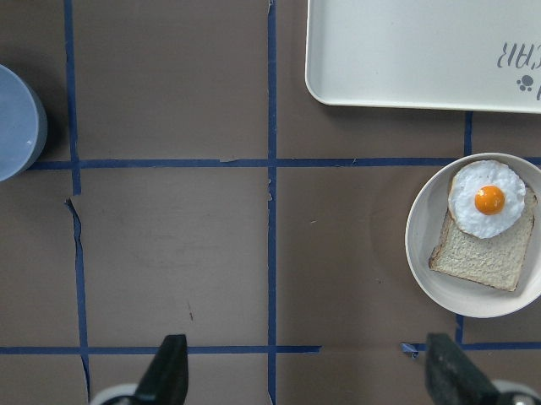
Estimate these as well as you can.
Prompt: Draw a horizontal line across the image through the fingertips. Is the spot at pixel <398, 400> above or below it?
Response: Below

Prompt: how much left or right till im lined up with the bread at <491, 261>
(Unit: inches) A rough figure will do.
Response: Right: 10 inches

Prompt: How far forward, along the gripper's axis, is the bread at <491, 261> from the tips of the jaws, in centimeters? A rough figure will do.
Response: 31 centimeters

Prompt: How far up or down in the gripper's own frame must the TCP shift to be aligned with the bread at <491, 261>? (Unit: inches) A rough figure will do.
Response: Down: 2 inches

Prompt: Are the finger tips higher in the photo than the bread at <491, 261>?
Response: No

